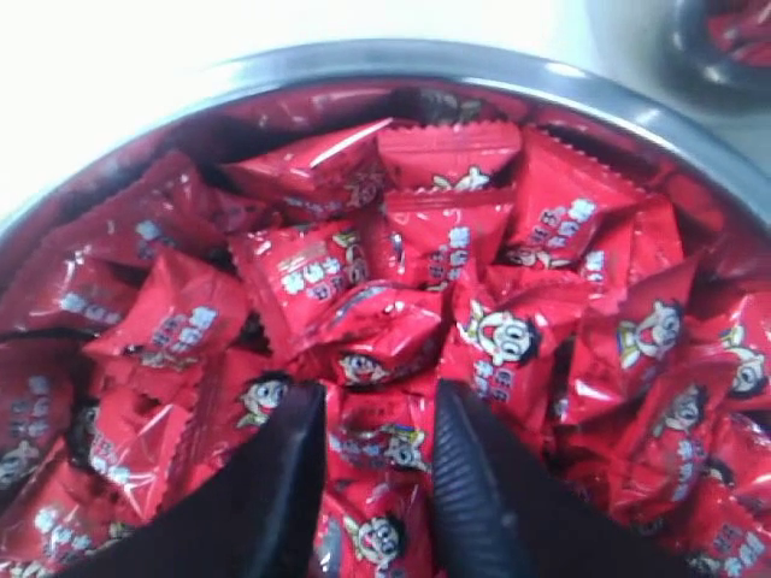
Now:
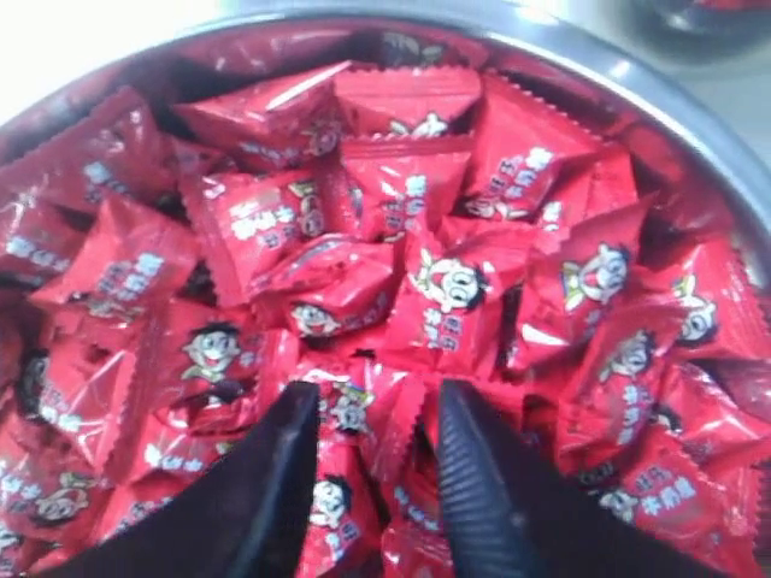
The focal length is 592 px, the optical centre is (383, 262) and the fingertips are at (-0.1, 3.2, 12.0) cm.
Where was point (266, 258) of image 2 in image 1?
[316, 310]
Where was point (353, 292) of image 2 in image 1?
[402, 341]
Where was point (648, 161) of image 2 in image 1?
[689, 210]
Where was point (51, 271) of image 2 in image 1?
[102, 324]
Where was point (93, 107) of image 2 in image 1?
[143, 171]
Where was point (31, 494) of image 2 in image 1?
[81, 545]
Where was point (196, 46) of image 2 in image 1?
[239, 107]
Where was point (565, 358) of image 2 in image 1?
[617, 412]
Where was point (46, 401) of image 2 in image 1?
[96, 452]
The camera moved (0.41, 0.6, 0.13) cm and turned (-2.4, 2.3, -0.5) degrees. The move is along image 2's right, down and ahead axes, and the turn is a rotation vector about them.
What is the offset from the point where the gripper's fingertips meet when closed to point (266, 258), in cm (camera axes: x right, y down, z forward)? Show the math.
In image 1: (316, 310)
Lens distortion: small
With the camera's turn undone = (316, 310) rotated by (2.4, -2.3, 0.5) degrees = (292, 285)
Parallax in y = 285 − 258 = 27 px
Pixels from centre = 285 − 262 = 23 px
Depth = (focal length × move down − pixels from centre × move ahead) / parallax = (592 × 0.6 − 23 × 0.13) / 27 = (355.2 − 2.99) / 27 = 352.21 / 27 = 13.0 cm
Right of the camera = (x − centre x) × depth / focal length = (266 − 383) × 13.0 / 592 = -2.6 cm
Down from the camera = (y − centre y) × depth / focal length = (258 − 262) × 13.0 / 592 = -0.1 cm
Offset = (right, down, depth) − fingertips = (-2.6, -0.1, 13.0) − (-0.1, 3.2, 12.0) = (-2.5, -3.3, 1.0) cm
Between the fingers? no
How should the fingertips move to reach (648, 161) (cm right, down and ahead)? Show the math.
In image 1: (689, 210)
Lens distortion: small
With the camera's turn undone = (689, 210) rotated by (2.4, -2.3, 0.5) degrees = (661, 189)
Parallax in y = 189 − 161 = 28 px
Pixels from centre = 189 − 262 = -73 px
Depth = (focal length × move down − pixels from centre × move ahead) / parallax = (592 × 0.6 − (-73) × 0.13) / 28 = (355.2 − (-9.49)) / 28 = 364.69 / 28 = 13.0 cm
Right of the camera = (x − centre x) × depth / focal length = (648 − 383) × 13.0 / 592 = 5.8 cm
Down from the camera = (y − centre y) × depth / focal length = (161 − 262) × 13.0 / 592 = -2.2 cm
Offset = (right, down, depth) − fingertips = (5.8, -2.2, 13.0) − (-0.1, 3.2, 12.0) = (5.9, -5.4, 1.0) cm
Between the fingers? no
